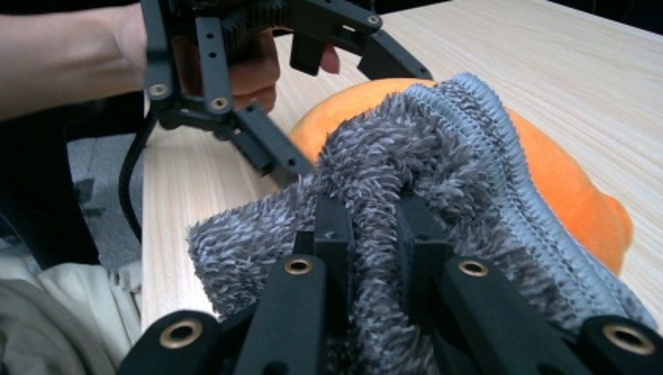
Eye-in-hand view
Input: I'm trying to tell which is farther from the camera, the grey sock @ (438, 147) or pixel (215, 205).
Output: That would be pixel (215, 205).
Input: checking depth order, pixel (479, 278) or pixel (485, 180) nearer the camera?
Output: pixel (479, 278)
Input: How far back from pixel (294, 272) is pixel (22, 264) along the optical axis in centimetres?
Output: 25.1 cm, approximately.
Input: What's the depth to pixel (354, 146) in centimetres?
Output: The depth is 8.8 cm.
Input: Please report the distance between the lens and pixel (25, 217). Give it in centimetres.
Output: Close to 37.7 cm.
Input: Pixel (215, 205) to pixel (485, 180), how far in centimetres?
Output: Somewhere around 20.9 cm.
